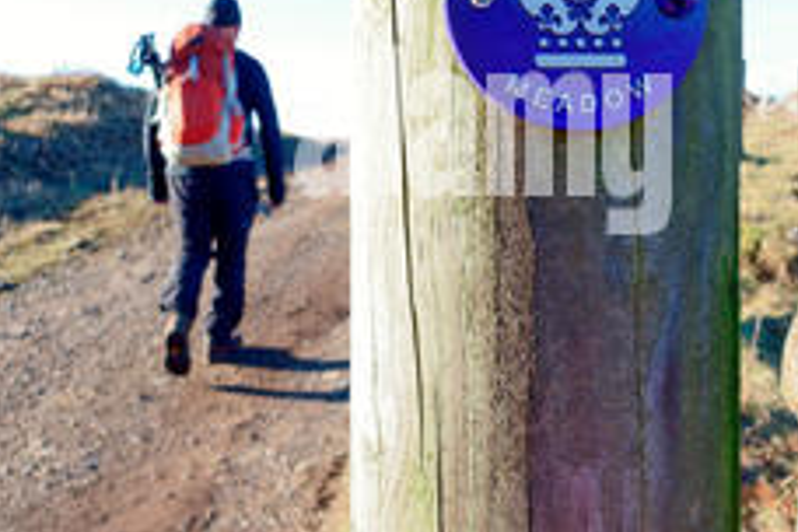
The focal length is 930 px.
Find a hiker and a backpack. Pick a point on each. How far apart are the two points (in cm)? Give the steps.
Hiker: at (211, 173), depth: about 436.8 cm
Backpack: at (201, 99), depth: about 419.8 cm
Difference in the image plane: about 32.9 cm
Depth difference = 436.8 - 419.8 = 17.0 cm
Total distance = sqrt(difference in the image plane^2 + depth difference^2) = sqrt(32.9^2 + 17.0^2) = 37.0 cm
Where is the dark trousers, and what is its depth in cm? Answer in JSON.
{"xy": [211, 232], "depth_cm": 452.4}
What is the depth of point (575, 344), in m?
1.30
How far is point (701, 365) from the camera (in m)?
1.33
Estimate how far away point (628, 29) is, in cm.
130.7
